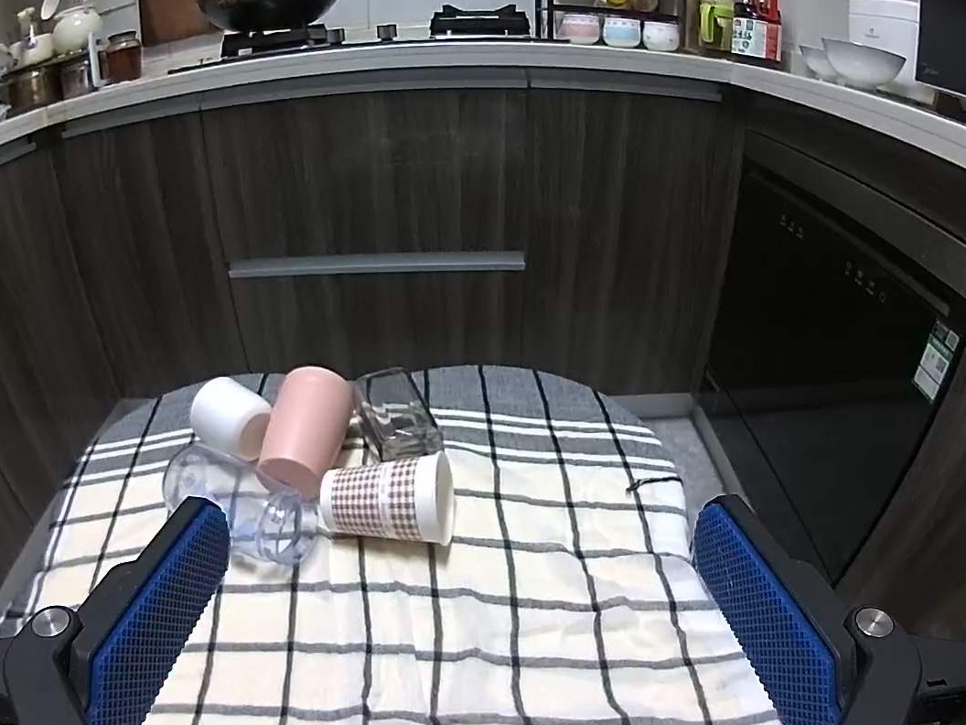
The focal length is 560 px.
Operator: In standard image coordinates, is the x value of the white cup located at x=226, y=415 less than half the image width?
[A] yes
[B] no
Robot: A
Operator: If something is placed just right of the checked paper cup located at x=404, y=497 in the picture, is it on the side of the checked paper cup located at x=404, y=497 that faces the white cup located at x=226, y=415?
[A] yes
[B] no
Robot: B
